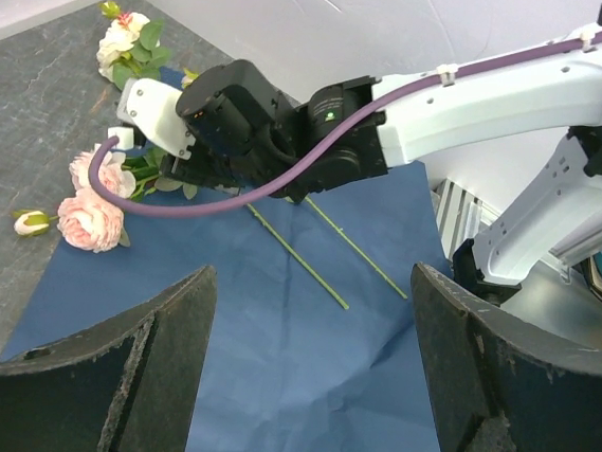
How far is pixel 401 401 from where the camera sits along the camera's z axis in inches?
18.88

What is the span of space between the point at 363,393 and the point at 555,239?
11.06 inches

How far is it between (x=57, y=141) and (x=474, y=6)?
0.624 metres

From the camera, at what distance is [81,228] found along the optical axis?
43.5cm

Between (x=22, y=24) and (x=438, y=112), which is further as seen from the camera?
(x=22, y=24)

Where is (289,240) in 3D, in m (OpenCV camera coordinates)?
(-0.016, 0.021, 0.594)

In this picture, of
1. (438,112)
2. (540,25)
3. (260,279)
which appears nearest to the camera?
(438,112)

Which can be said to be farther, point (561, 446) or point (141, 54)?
point (141, 54)

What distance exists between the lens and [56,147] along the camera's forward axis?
53.5 cm

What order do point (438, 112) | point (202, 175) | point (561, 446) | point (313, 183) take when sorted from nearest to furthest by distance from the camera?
point (561, 446)
point (438, 112)
point (313, 183)
point (202, 175)

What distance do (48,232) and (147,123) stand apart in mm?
201

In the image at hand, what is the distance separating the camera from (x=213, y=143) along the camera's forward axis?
13.36 inches

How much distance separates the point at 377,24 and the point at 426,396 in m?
0.574

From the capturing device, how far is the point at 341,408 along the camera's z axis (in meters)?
0.480

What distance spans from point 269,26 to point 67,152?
0.425 metres

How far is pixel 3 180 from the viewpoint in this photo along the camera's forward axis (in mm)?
486

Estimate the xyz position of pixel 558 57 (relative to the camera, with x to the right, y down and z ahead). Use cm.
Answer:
(18.5, -12.1, 28.7)

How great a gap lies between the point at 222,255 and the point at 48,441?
1.587ft

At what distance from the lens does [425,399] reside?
0.476 meters

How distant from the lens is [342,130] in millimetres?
319

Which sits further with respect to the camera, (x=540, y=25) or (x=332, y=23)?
(x=332, y=23)

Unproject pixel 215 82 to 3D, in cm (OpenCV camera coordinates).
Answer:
(-6.7, -11.2, 32.3)

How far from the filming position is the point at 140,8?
29.81 inches
